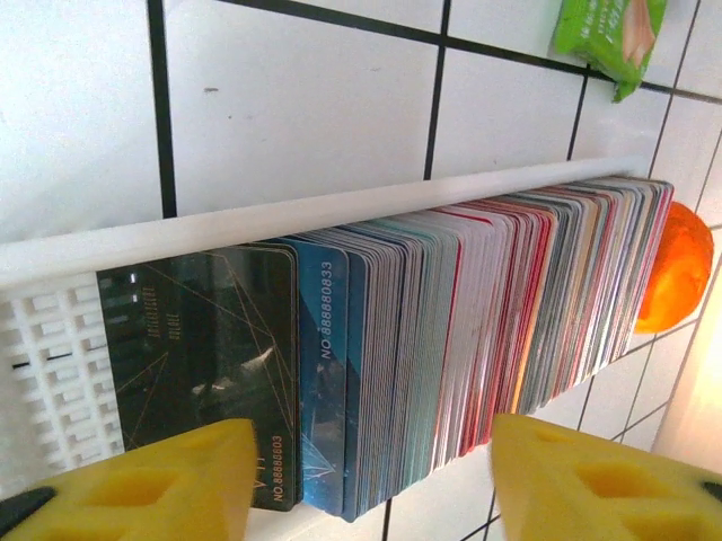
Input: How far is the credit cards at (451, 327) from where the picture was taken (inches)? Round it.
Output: 5
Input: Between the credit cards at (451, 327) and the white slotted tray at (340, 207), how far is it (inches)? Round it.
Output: 2
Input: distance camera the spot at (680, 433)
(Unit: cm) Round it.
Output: 51
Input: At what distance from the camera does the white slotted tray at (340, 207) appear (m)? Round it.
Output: 0.15
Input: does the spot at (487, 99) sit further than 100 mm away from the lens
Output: yes
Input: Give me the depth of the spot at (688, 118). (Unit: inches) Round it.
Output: 12
